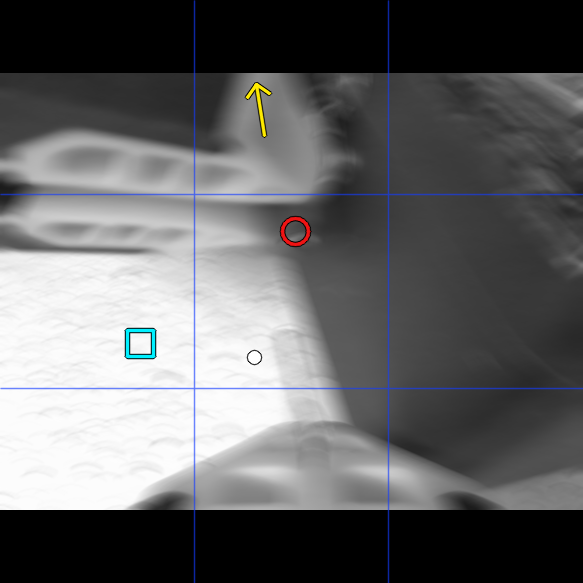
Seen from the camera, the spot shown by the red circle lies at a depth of 11 cm.
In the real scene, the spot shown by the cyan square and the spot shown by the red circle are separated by 13 cm, point to point.
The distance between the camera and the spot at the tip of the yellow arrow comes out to 8 cm.
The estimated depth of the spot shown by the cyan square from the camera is 20 cm.
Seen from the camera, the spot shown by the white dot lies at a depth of 19 cm.
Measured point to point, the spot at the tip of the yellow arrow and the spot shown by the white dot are 13 cm apart.
